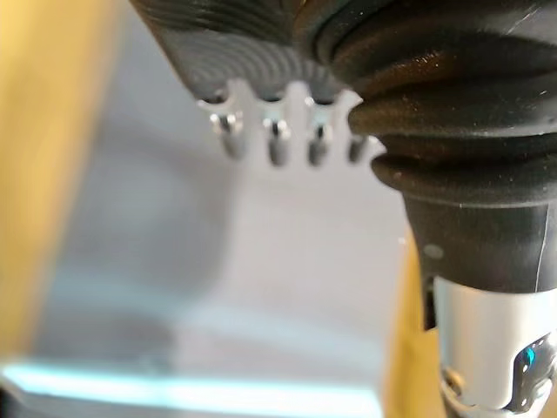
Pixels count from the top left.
Input: What's the range from the camera to the surface at x=514, y=376?
A. 14.4cm
B. 3.1cm
C. 1.5cm
D. 6.7cm
Output: D. 6.7cm
Input: Is the surface at x=256, y=52 at less than 4cm from the camera?
A. No
B. Yes
Output: A. No
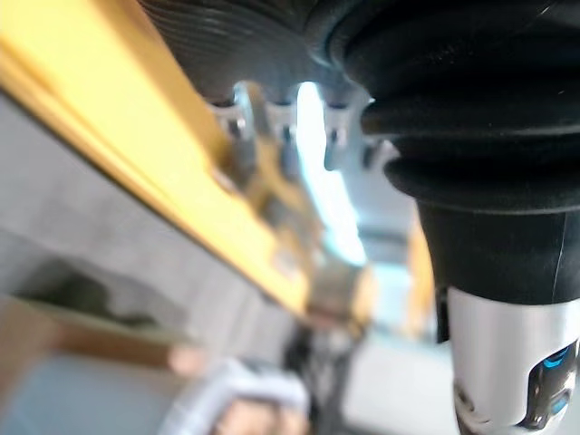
Input: What's the range from the camera to the surface at x=21, y=192?
A. 19.8cm
B. 30.7cm
C. 47.4cm
Output: C. 47.4cm
Input: Is the surface at x=270, y=61 at less than 20cm from the camera?
A. Yes
B. No
Output: A. Yes
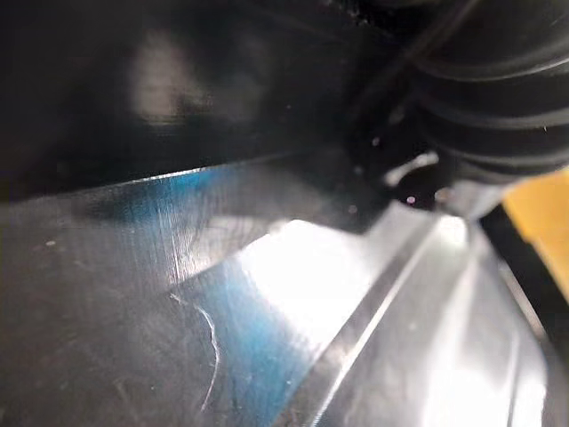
Input: What's the range from the camera to the surface at x=252, y=200?
A. 8.7cm
B. 17.2cm
C. 33.8cm
Output: A. 8.7cm
Input: Is the surface at x=241, y=372 at less than 14cm from the camera?
A. No
B. Yes
Output: B. Yes
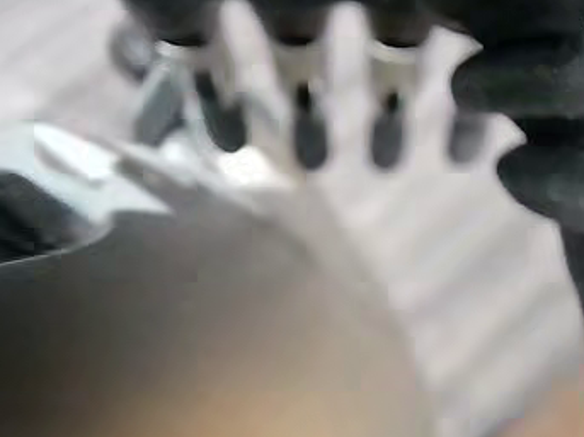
Input: What's the range from the camera to the surface at x=24, y=107?
A. 16.6cm
B. 59.6cm
C. 31.4cm
D. 8.7cm
Output: B. 59.6cm
Input: Is the surface at x=503, y=368 at less than 140cm from the camera?
A. Yes
B. No
Output: A. Yes
